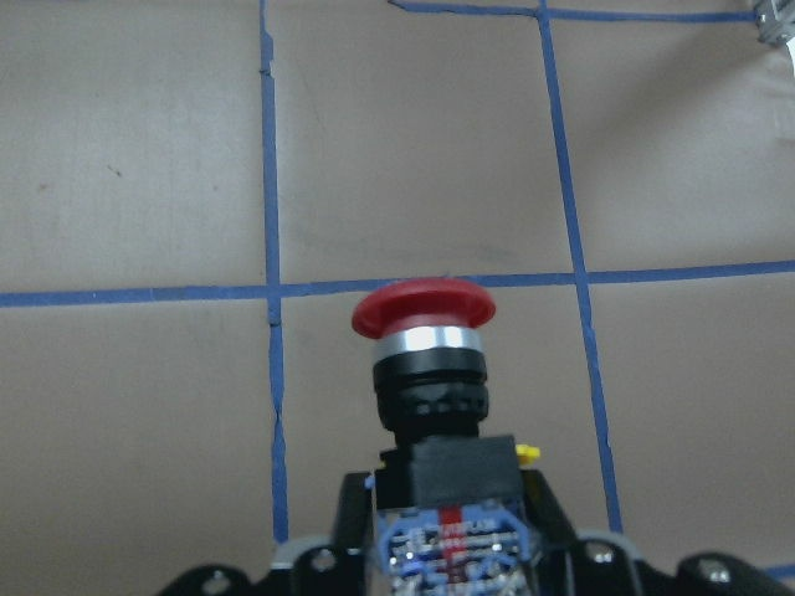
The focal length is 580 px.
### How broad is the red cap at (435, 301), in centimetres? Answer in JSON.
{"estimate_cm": 1.3}

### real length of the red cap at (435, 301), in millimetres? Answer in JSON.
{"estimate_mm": 39}

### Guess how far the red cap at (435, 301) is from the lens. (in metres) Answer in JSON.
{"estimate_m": 0.161}

